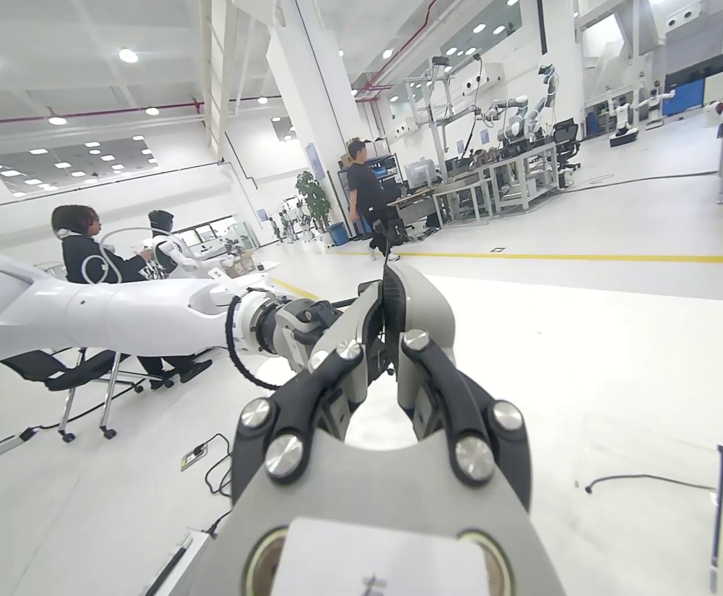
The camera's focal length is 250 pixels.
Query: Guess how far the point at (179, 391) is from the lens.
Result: 206.3 cm or so.
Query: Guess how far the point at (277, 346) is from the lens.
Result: 26.0 cm or so.
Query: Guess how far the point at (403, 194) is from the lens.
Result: 441.0 cm or so.
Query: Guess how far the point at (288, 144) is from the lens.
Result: 663.7 cm or so.
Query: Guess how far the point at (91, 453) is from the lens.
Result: 168.6 cm or so.
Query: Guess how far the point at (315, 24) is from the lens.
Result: 428.0 cm or so.
